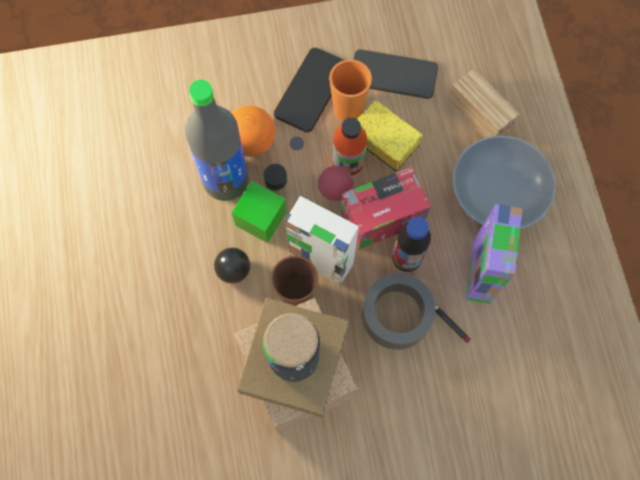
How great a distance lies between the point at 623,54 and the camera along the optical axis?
2.30 meters

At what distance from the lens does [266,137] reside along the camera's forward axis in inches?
50.26

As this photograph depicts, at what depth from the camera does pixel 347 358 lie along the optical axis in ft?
4.02

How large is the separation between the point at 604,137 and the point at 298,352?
1543 mm

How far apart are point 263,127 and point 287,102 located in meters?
0.10

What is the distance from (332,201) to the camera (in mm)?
1306

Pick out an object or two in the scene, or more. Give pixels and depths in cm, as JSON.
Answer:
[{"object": "cap", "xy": [275, 177], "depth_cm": 129.3}, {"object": "phone", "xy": [308, 91], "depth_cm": 135.9}]

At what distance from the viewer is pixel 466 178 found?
1.31m

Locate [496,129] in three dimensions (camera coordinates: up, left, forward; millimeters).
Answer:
(178, -284, 1289)

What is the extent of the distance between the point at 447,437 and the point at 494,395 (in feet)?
0.32

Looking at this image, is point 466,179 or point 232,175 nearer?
point 232,175

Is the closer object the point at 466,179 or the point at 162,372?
the point at 162,372

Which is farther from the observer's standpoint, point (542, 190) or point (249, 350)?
point (542, 190)

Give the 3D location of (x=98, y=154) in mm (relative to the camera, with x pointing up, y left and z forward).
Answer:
(142, 368, 1330)

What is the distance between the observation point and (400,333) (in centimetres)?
118.9

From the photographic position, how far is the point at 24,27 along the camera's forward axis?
231.6 centimetres

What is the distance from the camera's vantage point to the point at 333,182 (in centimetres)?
125.7

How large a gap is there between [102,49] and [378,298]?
2.122ft
